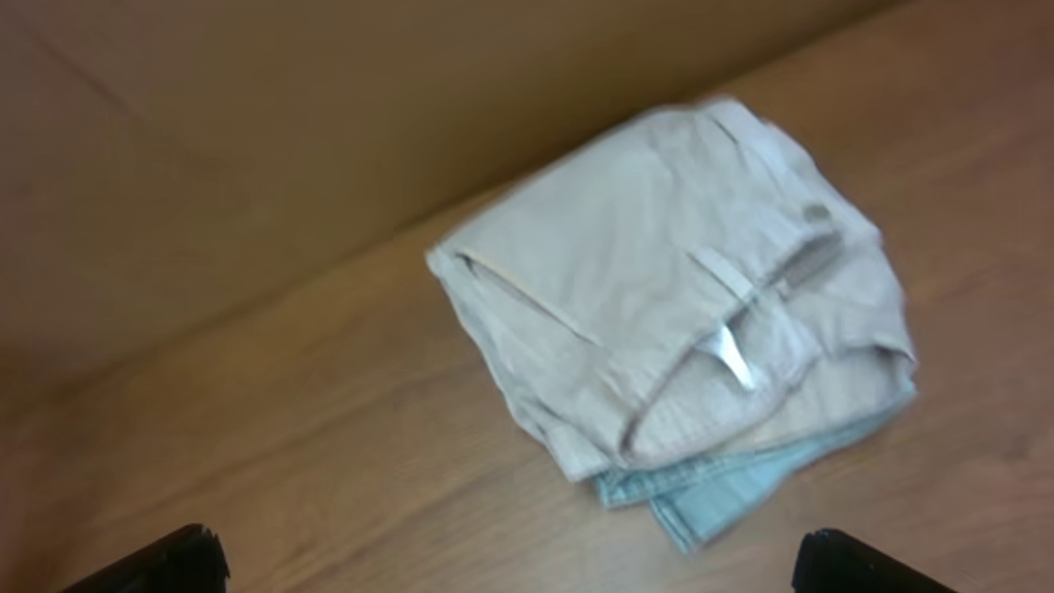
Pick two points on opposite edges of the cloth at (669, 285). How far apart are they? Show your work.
True size ~ 27.5 cm
Opposite edges: (578, 151), (794, 468)
Size in pixels = sqrt((794 - 578)**2 + (468 - 151)**2) = 384 px
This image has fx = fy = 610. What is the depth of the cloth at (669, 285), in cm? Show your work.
Distance = focal length * true size / size in pixels = 610 * 27.5 / 384 = 43.7 cm
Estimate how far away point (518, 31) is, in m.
0.442
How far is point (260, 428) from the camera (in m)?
0.559
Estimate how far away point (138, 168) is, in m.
0.425
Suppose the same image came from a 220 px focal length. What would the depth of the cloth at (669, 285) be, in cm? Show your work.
Distance = focal length * true size / size in pixels = 220 * 27.5 / 384 = 15.8 cm
